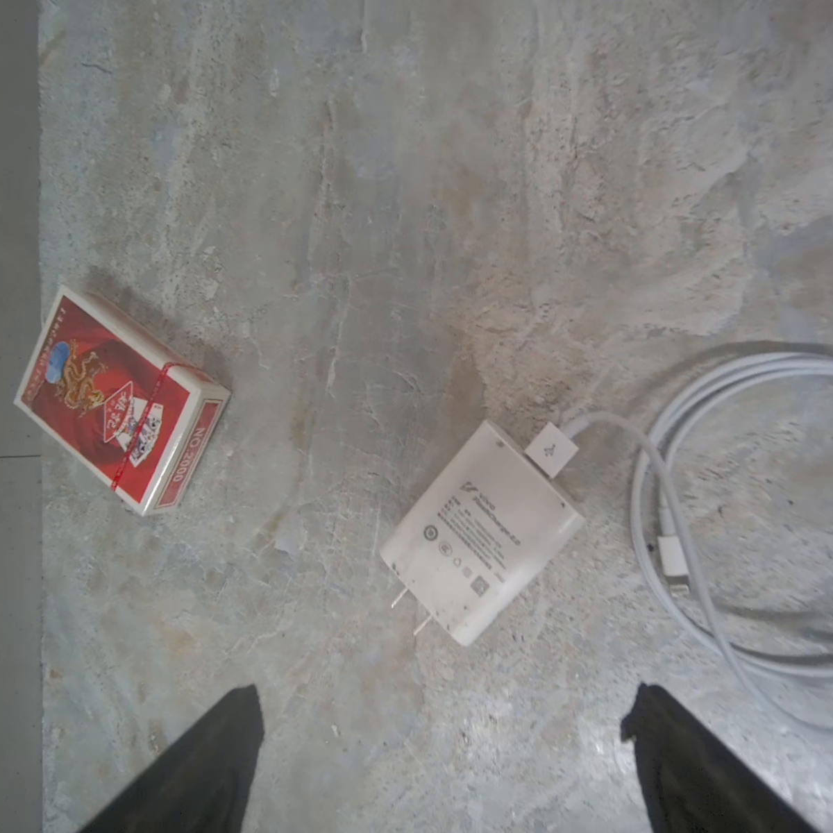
The red card pack is at a depth of 19.8 centimeters.
Relative to my fingers, the white adapter is on my right.
Along the tool axis, the white adapter sits beyond the tool tip by 6.1 centimeters.
In this image, the red card pack sits on the gripper's left.
